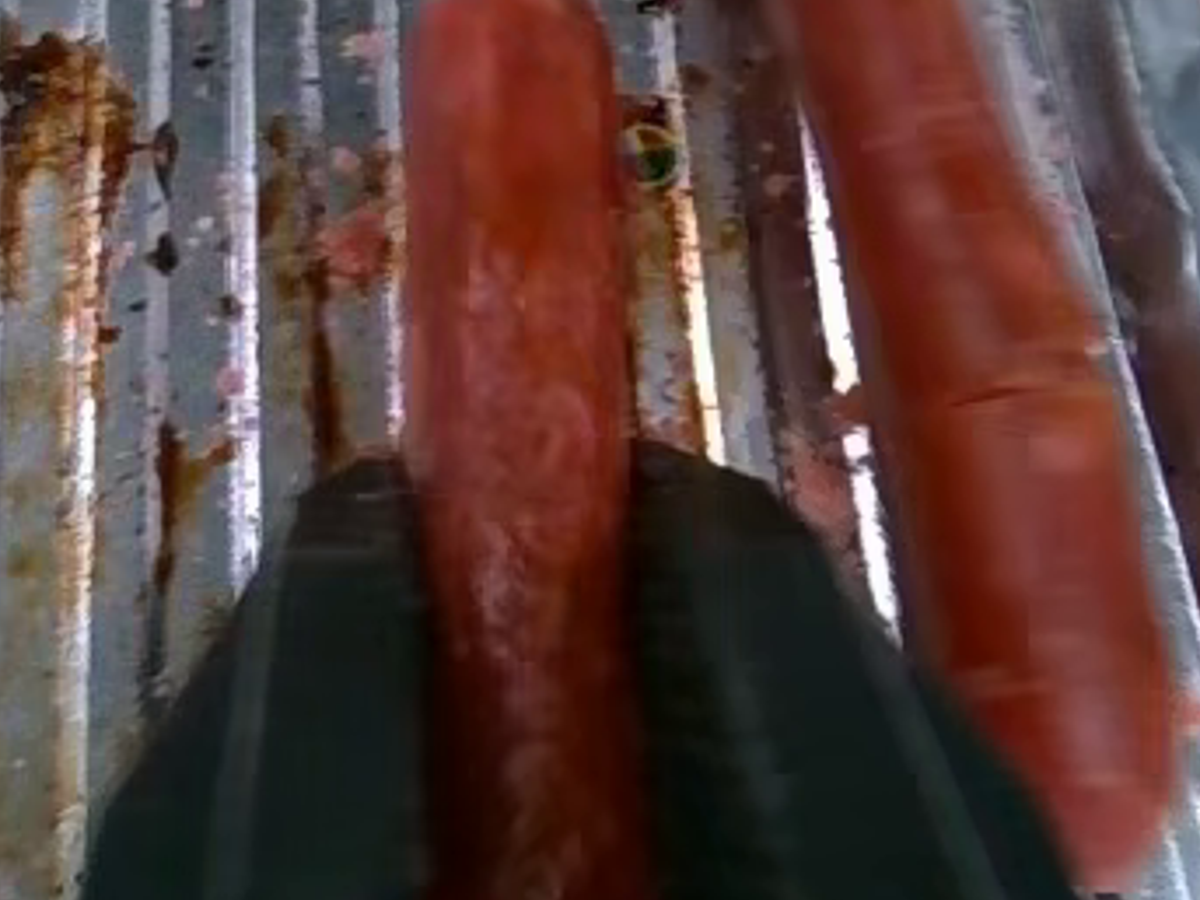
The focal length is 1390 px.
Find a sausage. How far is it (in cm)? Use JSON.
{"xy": [995, 400], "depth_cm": 10.0}
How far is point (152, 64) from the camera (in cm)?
11.7
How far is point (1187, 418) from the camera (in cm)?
11.3
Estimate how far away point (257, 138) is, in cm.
11.5
